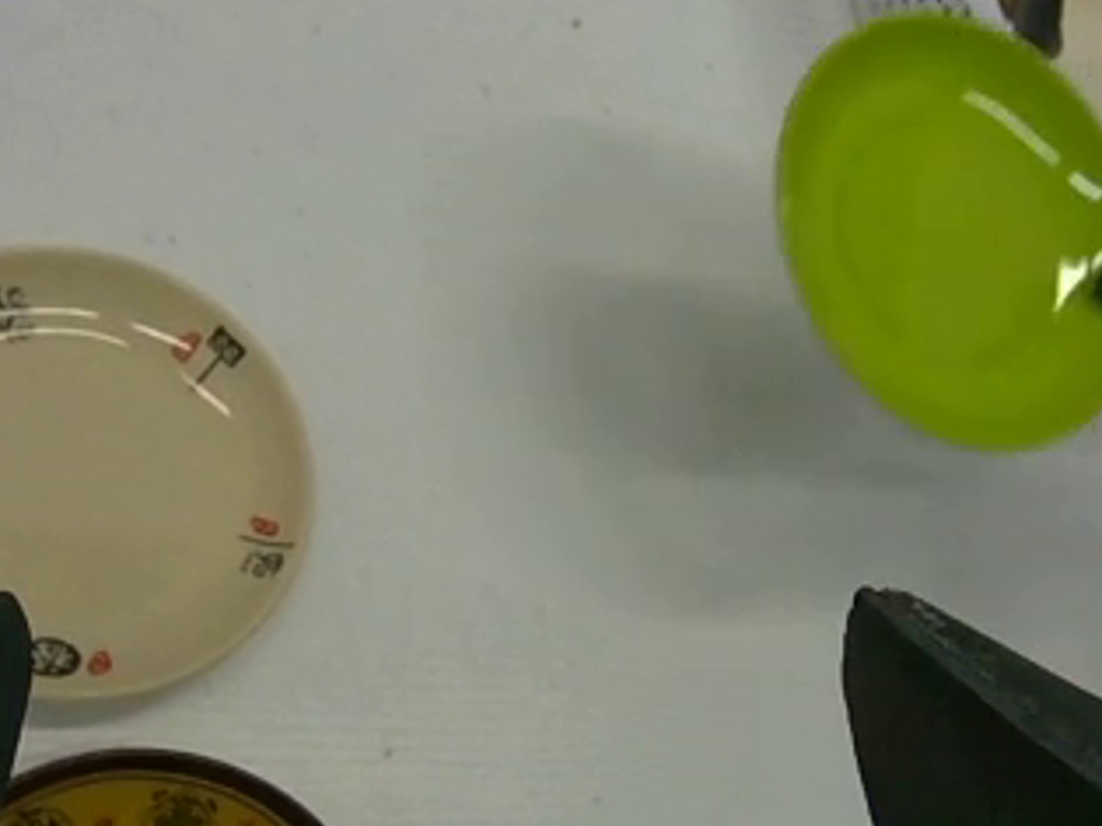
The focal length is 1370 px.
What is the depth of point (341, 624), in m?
0.444
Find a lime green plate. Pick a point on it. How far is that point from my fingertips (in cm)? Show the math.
Where the fingertips would meet: at (430, 620), depth ≈ 14.9 cm
Lime green plate: at (953, 190), depth ≈ 46.3 cm
Ahead = object depth - fingertip depth = 46.3 - 14.9 = 31.4 cm
Right of the fingertips ≈ 16.5 cm
Down from the fingertips ≈ -11.1 cm
Straight-line distance = √(ahead² + right² + down²) = √(31.4² + 16.5² + (-11.1)²) = 37.2 cm
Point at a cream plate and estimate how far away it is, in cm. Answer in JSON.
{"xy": [50, 425], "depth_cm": 42.8}
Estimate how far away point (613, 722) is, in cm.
47.1
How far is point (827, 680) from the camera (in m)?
0.516
